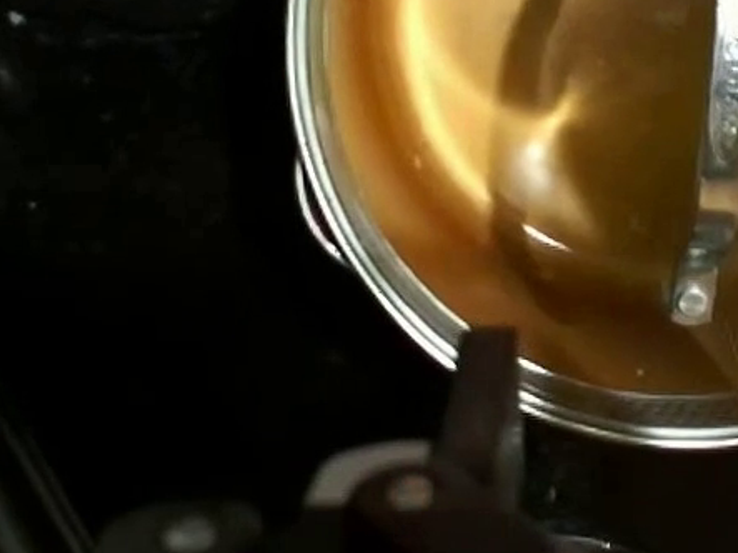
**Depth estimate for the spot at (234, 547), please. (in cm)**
The spot at (234, 547) sits about 11.1 centimetres away.

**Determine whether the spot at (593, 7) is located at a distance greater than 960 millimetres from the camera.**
no

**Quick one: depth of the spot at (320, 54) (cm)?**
Looks like 35.2 centimetres.

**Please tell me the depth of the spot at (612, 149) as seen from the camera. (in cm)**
47.1 centimetres from the camera.

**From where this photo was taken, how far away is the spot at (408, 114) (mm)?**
471 millimetres from the camera.

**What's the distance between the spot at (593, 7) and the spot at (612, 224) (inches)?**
Around 3.4 inches, point to point.

